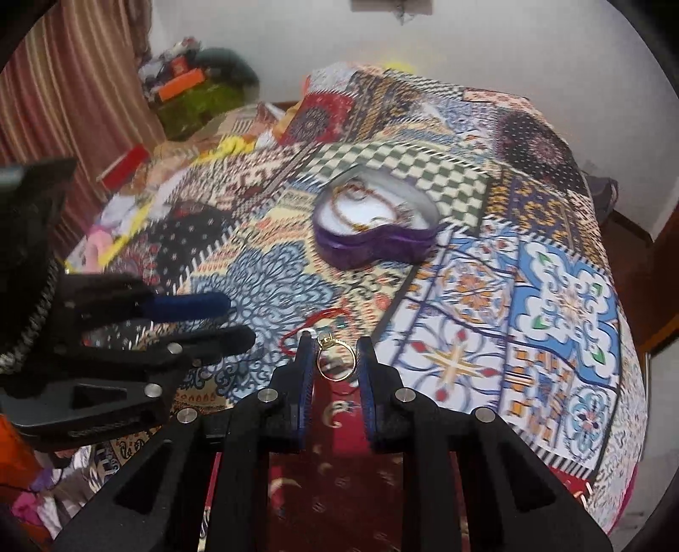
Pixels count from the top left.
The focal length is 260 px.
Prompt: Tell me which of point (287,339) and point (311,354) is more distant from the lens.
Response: Point (287,339).

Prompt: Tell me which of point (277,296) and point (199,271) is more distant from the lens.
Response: Point (199,271).

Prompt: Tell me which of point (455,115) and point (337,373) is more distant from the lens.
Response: Point (455,115).

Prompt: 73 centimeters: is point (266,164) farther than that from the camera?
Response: Nope.

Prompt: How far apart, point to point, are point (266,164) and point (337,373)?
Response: 27.9 centimeters.

